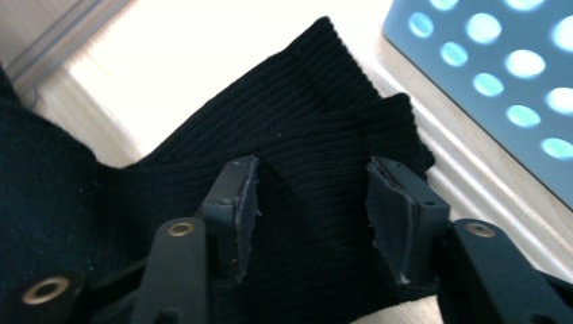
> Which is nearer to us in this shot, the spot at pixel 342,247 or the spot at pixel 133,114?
The spot at pixel 342,247.
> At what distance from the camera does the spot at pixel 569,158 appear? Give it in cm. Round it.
9 centimetres.
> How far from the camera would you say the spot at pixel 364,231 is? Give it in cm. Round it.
10 centimetres.
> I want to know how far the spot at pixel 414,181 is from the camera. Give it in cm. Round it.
8 centimetres.
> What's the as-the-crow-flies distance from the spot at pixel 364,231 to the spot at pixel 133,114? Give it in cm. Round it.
10 centimetres.
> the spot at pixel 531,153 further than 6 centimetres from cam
Yes.
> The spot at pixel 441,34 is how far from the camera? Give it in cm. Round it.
10 centimetres.
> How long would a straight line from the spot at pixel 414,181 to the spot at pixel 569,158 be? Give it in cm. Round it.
6 centimetres.
